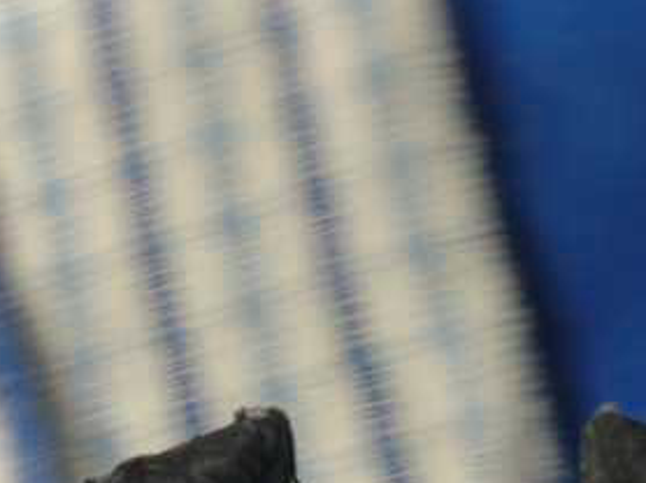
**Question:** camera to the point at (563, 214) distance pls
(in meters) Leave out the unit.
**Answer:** 0.219

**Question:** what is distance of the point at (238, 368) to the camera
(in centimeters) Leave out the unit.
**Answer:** 22.2

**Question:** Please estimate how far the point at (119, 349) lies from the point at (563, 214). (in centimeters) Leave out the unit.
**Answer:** 6.9

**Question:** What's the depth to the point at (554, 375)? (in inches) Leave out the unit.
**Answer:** 8.5

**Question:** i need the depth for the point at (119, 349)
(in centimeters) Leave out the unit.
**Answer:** 22.7

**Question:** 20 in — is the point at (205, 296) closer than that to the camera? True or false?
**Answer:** true

